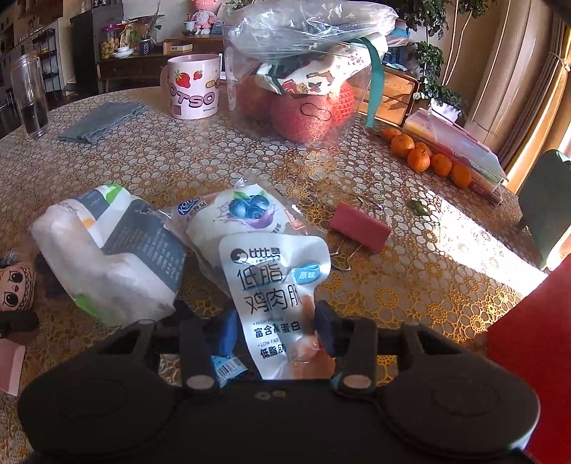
Find the blueberry snack bag. Give the pixel, then the depth in millimetres.
=> x=243, y=217, 163mm
What's the distance from my viewpoint to the red binder clip at pixel x=360, y=226 in millimetres?
=> roughly 211mm
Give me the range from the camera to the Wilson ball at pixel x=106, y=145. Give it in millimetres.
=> I can't find the Wilson ball in this picture.
